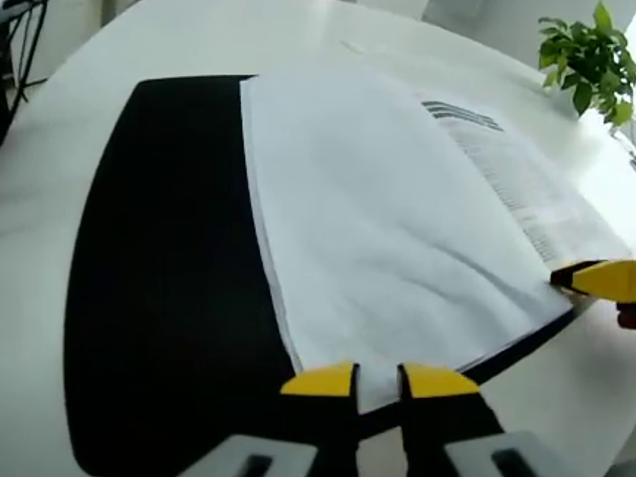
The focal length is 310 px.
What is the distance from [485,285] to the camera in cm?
16.5

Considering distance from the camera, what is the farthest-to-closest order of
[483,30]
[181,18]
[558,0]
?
[483,30] → [558,0] → [181,18]

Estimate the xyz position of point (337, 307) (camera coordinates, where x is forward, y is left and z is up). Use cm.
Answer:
(14.6, -0.9, -3.3)

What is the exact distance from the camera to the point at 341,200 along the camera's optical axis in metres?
0.192

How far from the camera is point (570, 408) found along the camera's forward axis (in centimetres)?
12.1

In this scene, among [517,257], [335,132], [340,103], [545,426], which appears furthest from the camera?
[340,103]

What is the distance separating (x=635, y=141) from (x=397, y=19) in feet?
6.839

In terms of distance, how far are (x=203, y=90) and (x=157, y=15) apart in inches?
15.88

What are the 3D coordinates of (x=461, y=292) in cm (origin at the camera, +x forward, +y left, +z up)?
(15.9, -8.0, -3.2)

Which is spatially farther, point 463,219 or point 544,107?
point 544,107

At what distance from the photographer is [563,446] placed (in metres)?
0.105

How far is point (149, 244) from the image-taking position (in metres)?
0.149

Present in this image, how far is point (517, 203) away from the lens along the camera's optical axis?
22.4 centimetres

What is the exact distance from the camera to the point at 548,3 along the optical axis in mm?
1509

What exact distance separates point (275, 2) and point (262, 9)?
0.134 meters

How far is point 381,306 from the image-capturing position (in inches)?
5.88

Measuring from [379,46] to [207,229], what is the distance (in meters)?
0.486

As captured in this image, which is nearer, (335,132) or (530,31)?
(335,132)

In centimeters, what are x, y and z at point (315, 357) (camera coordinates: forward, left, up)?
(12.9, 0.3, -5.2)

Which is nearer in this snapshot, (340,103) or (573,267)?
(573,267)

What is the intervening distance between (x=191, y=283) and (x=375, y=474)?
0.391 feet

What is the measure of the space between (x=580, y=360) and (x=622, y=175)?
2.120 feet

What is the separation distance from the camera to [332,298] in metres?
0.149
